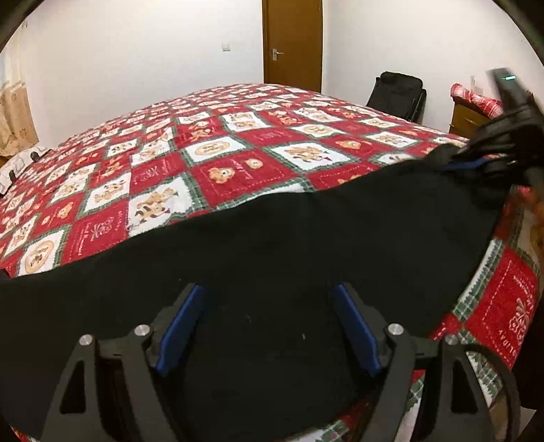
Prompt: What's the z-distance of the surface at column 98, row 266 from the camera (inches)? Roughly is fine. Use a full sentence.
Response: From the viewpoint of this photo, the surface at column 98, row 266 is 5 inches away.

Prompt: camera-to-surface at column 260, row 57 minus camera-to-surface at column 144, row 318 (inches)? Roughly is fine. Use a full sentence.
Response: Measured from the camera, the surface at column 260, row 57 sits behind the surface at column 144, row 318 by 73 inches.

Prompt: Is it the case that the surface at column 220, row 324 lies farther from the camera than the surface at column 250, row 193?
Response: No.

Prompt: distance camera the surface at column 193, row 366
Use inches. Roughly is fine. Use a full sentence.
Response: From the lens, the surface at column 193, row 366 is about 3 inches away.

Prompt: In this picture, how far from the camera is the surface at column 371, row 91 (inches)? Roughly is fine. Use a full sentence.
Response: The surface at column 371, row 91 sits 76 inches from the camera.

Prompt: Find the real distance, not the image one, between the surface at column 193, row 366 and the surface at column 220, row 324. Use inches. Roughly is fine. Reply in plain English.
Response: Straight-line distance, the surface at column 193, row 366 to the surface at column 220, row 324: 1 inch.

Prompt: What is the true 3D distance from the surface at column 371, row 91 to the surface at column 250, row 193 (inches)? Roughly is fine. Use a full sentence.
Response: A straight line from the surface at column 371, row 91 to the surface at column 250, row 193 would be 101 inches long.

